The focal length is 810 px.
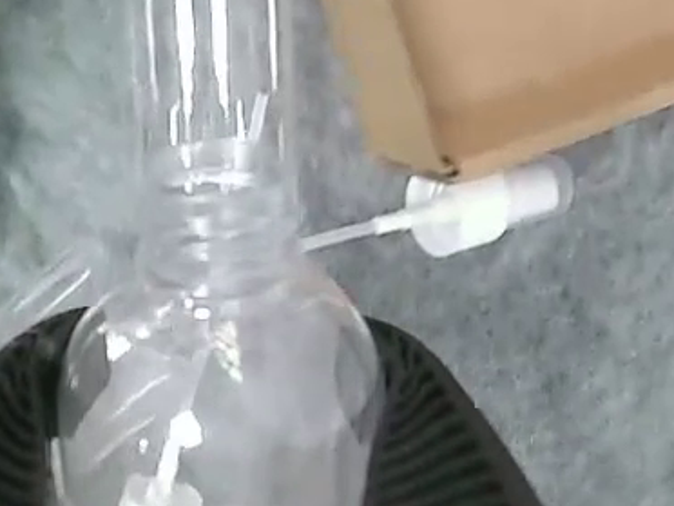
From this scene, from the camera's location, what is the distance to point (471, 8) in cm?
23.0

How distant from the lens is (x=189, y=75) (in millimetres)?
210

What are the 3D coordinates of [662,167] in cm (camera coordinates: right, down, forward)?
(9.6, -2.6, 25.3)

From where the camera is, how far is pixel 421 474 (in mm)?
103

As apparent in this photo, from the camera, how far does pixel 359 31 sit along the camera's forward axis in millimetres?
206

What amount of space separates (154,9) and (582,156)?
130 millimetres

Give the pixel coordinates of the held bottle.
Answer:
[205, 385]

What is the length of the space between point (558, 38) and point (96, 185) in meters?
0.136

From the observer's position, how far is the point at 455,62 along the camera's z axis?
23.1cm

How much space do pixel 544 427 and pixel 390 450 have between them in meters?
0.162

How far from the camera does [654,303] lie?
0.853ft

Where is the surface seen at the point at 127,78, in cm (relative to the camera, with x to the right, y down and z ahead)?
(-5.5, -4.6, 20.9)

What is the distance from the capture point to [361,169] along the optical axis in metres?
0.230

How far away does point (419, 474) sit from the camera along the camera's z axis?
10.3 cm
